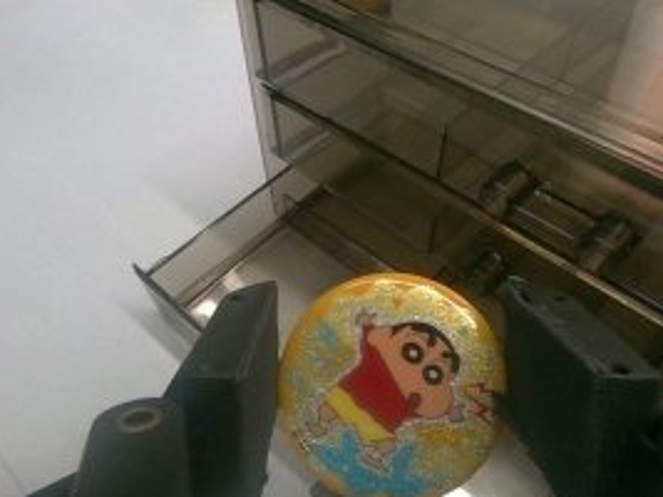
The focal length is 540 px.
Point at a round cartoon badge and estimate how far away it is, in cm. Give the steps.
Pixel: (391, 366)
Opposite edges: (279, 388), (502, 388)
Apparent size = 502 - 279 = 223 px
Actual size ~ 3.6 cm
Distance from the camera = focal length * actual size / apparent size = 540 * 3.6 / 223 = 8.7 cm
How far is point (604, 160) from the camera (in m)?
0.110
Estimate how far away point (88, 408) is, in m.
0.189
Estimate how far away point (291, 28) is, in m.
0.157
